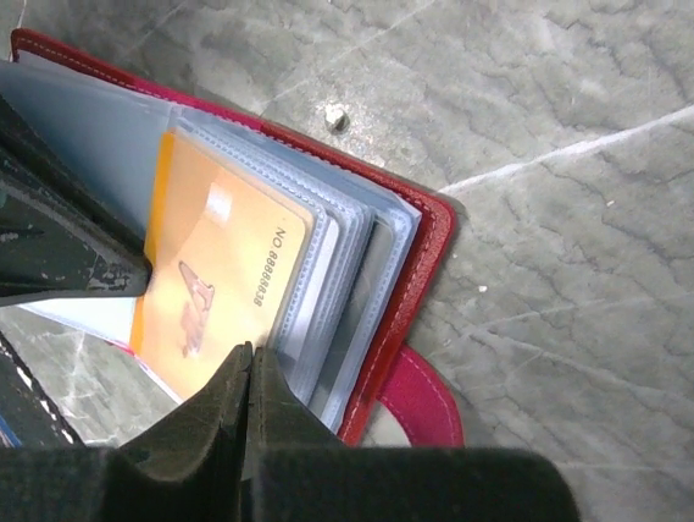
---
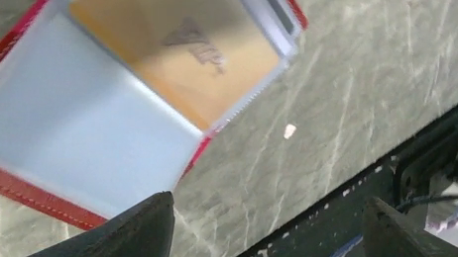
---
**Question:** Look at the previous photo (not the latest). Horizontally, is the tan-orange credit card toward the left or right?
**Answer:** left

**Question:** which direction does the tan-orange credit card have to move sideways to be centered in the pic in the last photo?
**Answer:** right

